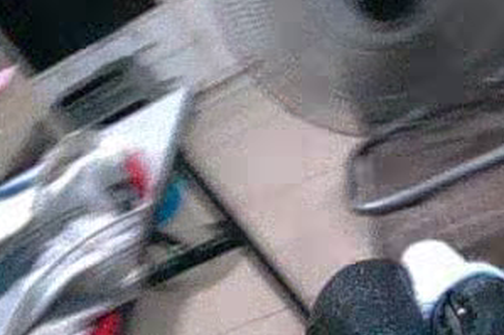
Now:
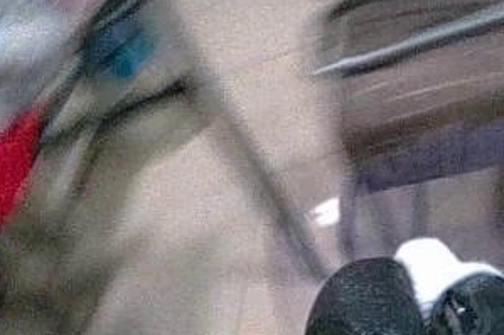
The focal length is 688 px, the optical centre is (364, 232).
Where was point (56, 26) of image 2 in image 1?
[122, 217]
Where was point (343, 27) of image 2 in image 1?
[373, 164]
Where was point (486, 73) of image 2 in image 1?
out of view
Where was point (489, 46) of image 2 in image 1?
out of view
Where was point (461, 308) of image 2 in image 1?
on the gripper
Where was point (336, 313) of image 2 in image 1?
on the gripper
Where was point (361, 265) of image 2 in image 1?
on the gripper
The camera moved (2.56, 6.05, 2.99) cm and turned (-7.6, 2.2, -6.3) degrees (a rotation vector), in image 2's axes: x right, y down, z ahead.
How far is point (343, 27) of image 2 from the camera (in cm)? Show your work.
Match in image 1: (373, 164)
Lens distortion: small
Without the rotation = (373, 164) rotated by (7.6, -2.2, 6.3) degrees = (359, 70)
Parallax in y = 70 - 27 = 43 px
Pixels from centre = 70 - 232 = -162 px
Depth = (focal length * move down - pixels from centre * move ahead) / parallax = (688 * 6.05 - (-162) * 2.99) / 43 = (4162.4 - (-484.38)) / 43 = 4646.78 / 43 = 108.1 cm
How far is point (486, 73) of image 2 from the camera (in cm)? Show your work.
Match in image 1: out of view, so can't triangulate
Depth by eye ≈ 85.9 cm
